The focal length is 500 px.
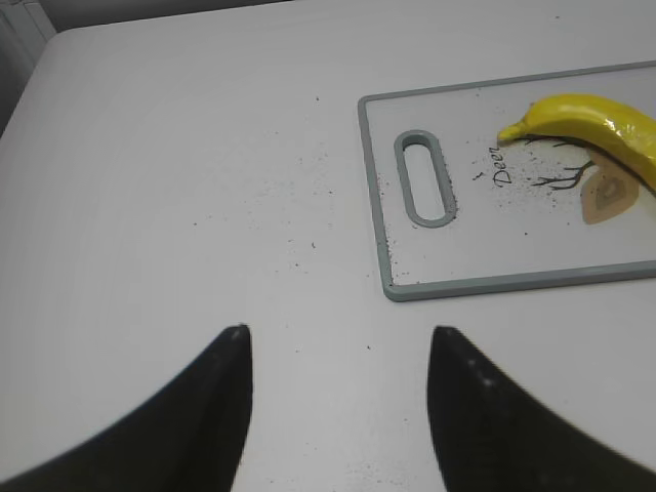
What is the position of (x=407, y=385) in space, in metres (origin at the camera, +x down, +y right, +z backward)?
(0.102, 0.050, -0.331)

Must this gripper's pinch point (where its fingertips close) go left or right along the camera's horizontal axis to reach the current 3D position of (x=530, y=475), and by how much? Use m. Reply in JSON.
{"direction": "right", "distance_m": 0.023}

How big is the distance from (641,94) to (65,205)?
0.536 metres

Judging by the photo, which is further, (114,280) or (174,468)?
(114,280)

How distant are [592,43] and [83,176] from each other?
524mm

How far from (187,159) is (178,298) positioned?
0.152 m

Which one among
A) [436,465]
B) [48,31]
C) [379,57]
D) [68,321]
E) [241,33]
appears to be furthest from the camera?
[48,31]

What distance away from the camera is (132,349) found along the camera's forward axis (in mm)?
366

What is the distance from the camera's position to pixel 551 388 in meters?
0.322

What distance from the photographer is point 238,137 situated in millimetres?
491

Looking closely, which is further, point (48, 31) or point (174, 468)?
point (48, 31)

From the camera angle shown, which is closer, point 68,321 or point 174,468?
point 174,468

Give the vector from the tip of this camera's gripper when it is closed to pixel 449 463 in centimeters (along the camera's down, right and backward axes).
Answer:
(1.5, 2.2, 1.8)

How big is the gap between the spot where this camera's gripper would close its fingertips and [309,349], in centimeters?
23.9

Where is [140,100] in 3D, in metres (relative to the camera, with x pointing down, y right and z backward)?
(-0.138, -0.203, -0.540)

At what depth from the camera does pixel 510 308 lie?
35.7 centimetres

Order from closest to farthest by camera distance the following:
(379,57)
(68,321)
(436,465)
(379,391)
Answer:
(436,465) < (379,391) < (68,321) < (379,57)

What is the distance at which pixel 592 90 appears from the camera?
47.5 centimetres

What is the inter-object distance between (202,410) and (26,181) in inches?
19.23

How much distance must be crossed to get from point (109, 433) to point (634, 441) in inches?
12.72

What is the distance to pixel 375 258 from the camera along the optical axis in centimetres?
39.1

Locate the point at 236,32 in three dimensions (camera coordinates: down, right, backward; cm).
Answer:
(-23.6, -11.3, -60.1)

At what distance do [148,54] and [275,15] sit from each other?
0.517ft

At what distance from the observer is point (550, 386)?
0.322 metres

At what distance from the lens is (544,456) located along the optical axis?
69mm

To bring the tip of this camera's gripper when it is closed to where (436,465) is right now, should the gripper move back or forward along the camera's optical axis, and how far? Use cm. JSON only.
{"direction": "forward", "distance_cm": 18.2}

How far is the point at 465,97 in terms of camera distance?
0.484m
